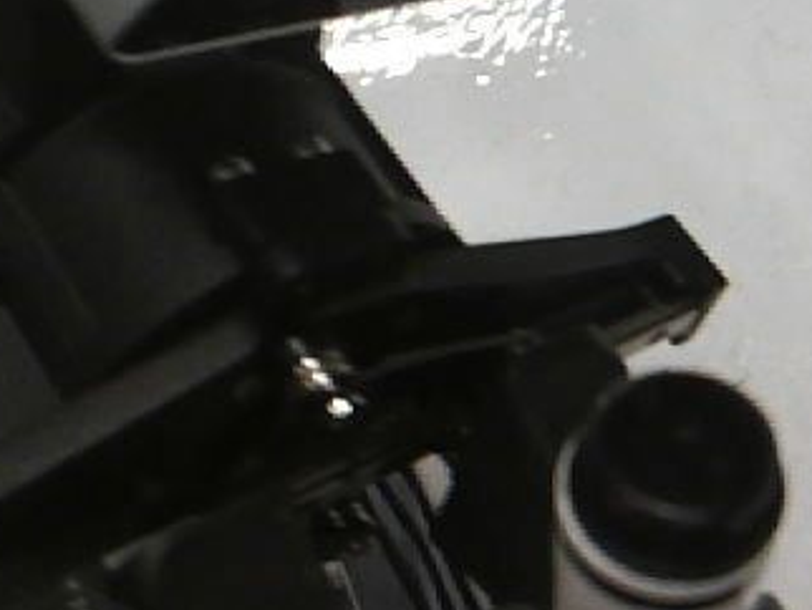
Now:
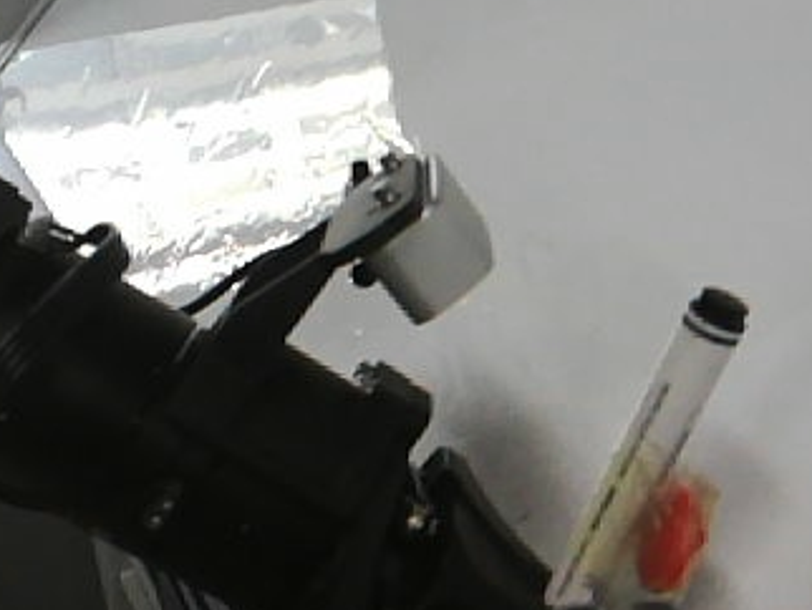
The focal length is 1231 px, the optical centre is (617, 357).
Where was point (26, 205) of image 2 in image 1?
moved
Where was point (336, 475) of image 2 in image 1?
moved
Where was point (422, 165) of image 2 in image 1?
moved
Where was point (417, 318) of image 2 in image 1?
moved
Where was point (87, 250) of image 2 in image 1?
moved
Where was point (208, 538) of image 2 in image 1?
moved
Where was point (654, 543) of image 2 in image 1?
moved
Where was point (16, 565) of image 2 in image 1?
hidden
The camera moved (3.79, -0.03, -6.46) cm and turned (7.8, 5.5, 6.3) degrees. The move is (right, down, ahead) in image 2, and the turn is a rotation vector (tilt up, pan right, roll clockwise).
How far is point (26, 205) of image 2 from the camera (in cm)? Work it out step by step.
Match in image 1: it moved, so can't triangulate
Depth ~ 28.4 cm
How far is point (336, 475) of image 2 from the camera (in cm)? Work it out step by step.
Match in image 1: it moved, so can't triangulate
Depth ~ 28.9 cm
